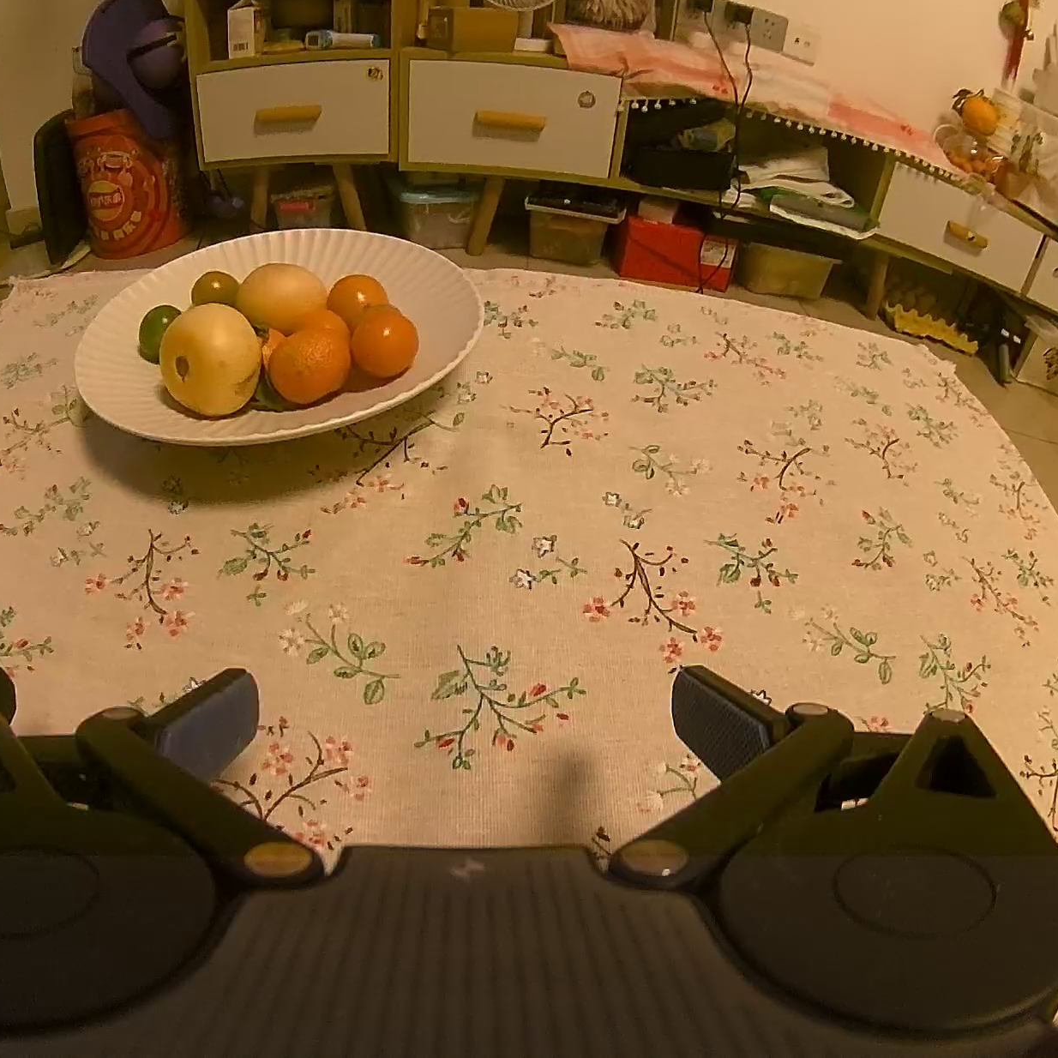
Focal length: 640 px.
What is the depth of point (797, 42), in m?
0.933
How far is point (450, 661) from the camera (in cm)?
21.9
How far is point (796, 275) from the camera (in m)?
1.124
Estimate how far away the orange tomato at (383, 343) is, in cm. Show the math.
Physical size ≈ 3.1 cm
Opposite edges: (366, 372), (402, 314)
Size in the image = sqrt((402 - 366)^2 + (372 - 314)^2) = 68 px
Depth = focal length * physical size / size in the image = 640 * 3.1 / 68 = 29.2 cm
